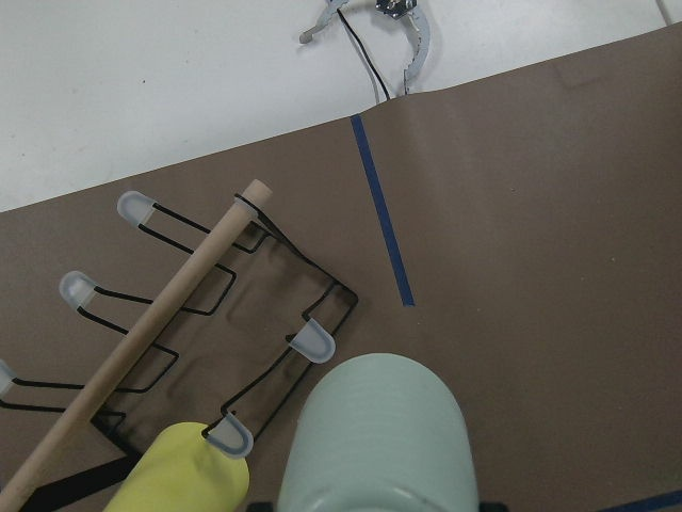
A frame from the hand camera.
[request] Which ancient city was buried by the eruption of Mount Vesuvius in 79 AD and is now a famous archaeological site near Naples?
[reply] The ancient city was Pompeii.
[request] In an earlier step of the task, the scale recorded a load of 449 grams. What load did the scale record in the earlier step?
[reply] The scale recorded a load of 449 grams.
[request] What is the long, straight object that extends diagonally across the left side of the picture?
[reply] A wooden rod
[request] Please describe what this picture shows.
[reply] The picture shows a black wire rack with translucent tips and a wooden rod lying across it, beside a yellow object and a pale green rounded object, on a brown surface marked with blue tape.
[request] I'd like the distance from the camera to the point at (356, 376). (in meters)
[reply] 0.169 metres
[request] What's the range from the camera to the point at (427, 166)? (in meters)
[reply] 0.471 metres
